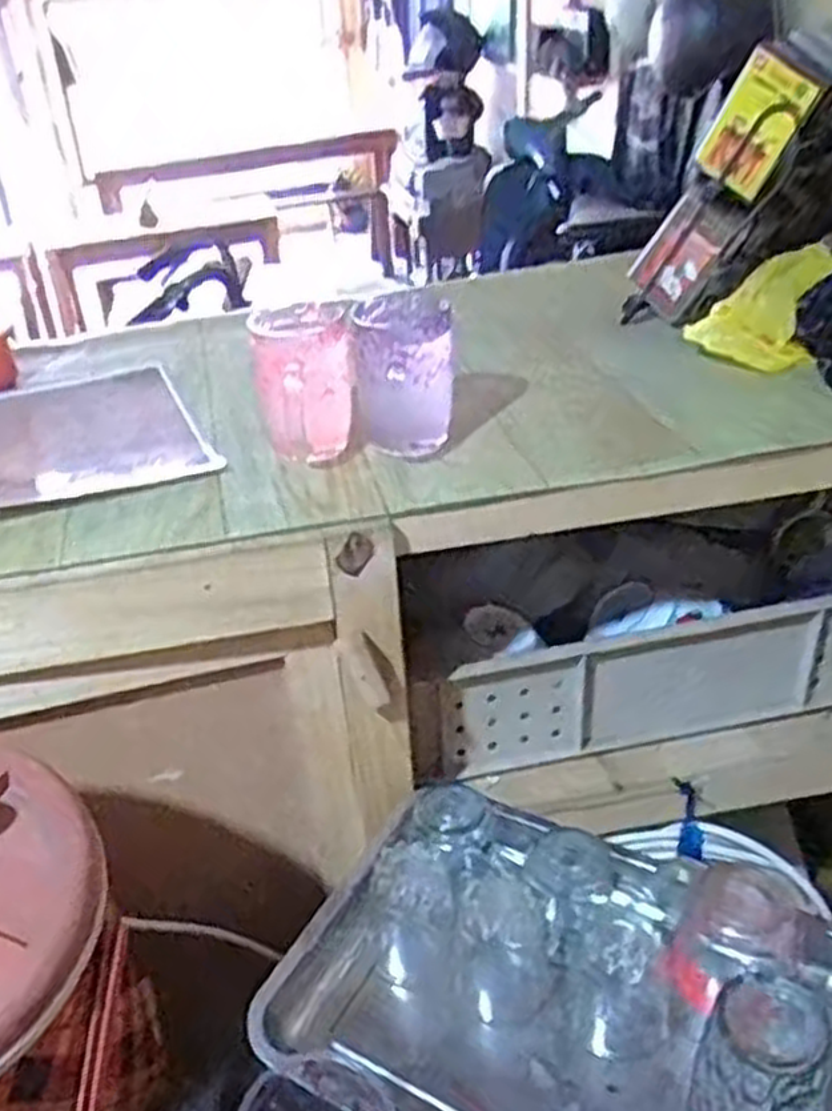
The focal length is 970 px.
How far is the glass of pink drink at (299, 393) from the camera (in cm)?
79.3
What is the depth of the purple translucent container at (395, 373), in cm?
77.8
